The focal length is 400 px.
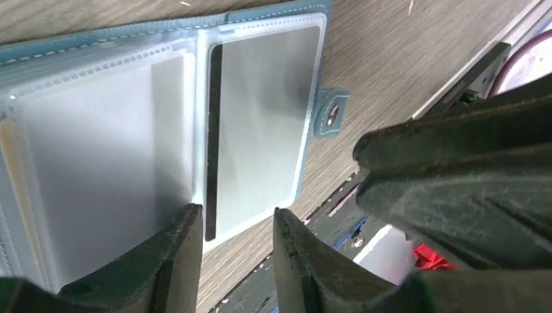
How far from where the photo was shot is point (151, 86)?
0.108 m

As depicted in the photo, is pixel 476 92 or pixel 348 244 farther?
pixel 476 92

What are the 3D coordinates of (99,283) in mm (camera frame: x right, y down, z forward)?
(-33, 24, 73)

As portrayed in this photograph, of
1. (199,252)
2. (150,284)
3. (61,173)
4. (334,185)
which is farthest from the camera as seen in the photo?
(334,185)

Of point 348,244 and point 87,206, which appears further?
point 348,244

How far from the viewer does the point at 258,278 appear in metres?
0.241

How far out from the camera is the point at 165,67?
0.359 feet

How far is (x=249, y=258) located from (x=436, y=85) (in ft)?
0.657

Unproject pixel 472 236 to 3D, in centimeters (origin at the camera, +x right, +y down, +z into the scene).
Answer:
(6.5, 2.7, 13.8)

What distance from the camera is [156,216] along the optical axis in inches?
5.24

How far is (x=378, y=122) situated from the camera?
268 mm

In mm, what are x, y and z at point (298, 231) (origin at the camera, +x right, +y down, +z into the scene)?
(6, 21, 112)

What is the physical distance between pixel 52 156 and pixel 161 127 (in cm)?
3.3

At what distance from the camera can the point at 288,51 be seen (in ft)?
0.499

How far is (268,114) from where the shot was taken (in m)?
0.160

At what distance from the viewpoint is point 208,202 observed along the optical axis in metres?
0.157

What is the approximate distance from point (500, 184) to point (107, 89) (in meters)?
0.114

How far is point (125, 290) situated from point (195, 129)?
0.073 meters

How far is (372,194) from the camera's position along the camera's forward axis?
135 millimetres

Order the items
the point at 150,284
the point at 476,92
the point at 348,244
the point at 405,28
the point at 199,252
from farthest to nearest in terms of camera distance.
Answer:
the point at 476,92
the point at 348,244
the point at 405,28
the point at 199,252
the point at 150,284

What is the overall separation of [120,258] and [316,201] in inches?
6.95

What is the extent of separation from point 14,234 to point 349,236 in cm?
25.6

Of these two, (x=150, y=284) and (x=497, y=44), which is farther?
(x=497, y=44)
